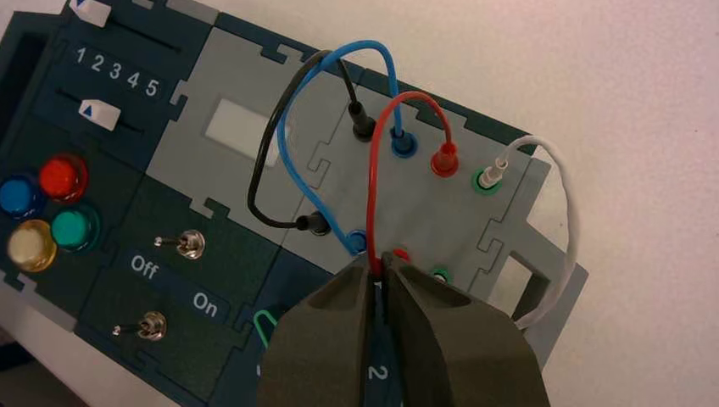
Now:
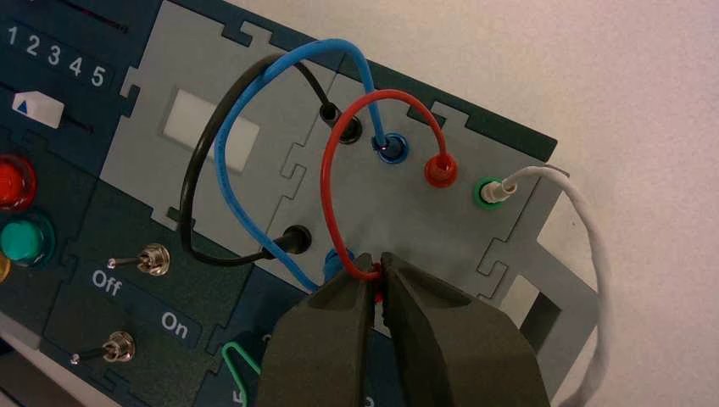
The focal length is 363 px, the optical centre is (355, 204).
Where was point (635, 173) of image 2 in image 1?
[611, 179]
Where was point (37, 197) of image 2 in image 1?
[87, 191]
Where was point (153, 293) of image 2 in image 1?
[187, 275]
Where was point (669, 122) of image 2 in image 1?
[636, 136]
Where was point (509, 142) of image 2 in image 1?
[501, 139]
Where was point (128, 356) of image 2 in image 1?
[159, 335]
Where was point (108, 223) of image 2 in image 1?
[149, 213]
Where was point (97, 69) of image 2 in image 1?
[152, 82]
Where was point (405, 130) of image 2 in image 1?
[414, 129]
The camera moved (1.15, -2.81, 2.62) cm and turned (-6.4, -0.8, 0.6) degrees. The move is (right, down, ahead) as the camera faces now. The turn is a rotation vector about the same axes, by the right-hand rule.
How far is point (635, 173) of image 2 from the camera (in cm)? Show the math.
Same point in image 1: (611, 179)
Lens distortion: small
Corrected for the turn = (611, 179) rotated by (6.4, 0.8, -0.6) degrees = (622, 135)
Disparity in y = 135 - 173 = -38 px
Pixels from centre = 135 - 204 = -69 px
Depth = (focal length · move down - pixels from centre · move ahead) / disparity = (363 · (-2.81) - (-69) · 2.62) / (-38) = (-1020.03 - (-180.78)) / (-38) = -839.25 / (-38) = 22.1 cm
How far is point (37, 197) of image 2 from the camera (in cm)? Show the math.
Same point in image 1: (87, 191)
Lens distortion: small
Corrected for the turn = (87, 191) rotated by (6.4, 0.8, -0.6) degrees = (92, 153)
Disparity in x = 92 - 37 = 55 px
Pixels from centre = 92 - 355 = -263 px
Depth = (focal length · move right - pixels from centre · move ahead) / disparity = (363 · 1.15 - (-263) · 2.62) / 55 = (417.45 - (-689.06)) / 55 = 1106.51 / 55 = 20.1 cm
